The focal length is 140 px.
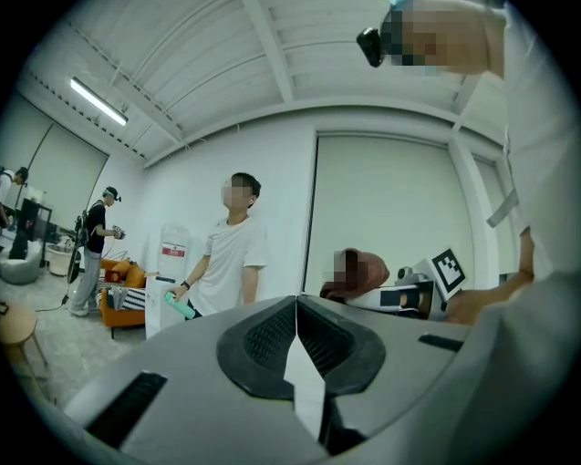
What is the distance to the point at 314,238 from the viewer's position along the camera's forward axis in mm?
1087

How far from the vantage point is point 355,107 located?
1130 mm

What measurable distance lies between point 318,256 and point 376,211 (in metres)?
0.592

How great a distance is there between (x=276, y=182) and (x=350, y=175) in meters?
0.671

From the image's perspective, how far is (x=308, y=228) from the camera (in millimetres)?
1082

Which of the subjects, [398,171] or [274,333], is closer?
[274,333]

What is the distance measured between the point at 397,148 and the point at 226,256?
6.040ft

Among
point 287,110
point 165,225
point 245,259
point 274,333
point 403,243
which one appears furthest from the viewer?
point 287,110

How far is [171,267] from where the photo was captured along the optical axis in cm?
94.0

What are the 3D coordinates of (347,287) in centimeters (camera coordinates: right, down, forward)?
(6.6, 6.5, 14.7)

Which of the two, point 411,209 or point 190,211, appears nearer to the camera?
point 411,209

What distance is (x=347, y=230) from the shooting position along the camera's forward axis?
1.030 meters

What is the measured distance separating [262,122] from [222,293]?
6.104 feet

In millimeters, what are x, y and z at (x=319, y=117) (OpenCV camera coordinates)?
(311, -1249, 1209)

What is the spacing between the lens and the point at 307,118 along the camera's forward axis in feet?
4.106

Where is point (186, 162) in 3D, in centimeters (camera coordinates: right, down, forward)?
(-159.7, -106.1, 168.8)

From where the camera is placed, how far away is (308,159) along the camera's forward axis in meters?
1.114

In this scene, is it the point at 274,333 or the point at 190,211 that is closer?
the point at 274,333

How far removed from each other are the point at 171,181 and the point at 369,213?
104.47 inches

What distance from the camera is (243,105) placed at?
1292 millimetres

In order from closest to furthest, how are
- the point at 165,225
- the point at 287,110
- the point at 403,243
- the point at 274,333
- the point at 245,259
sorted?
the point at 274,333 → the point at 245,259 → the point at 403,243 → the point at 165,225 → the point at 287,110

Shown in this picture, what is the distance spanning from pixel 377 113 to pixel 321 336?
1.888 m

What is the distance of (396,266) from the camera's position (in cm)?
85.6
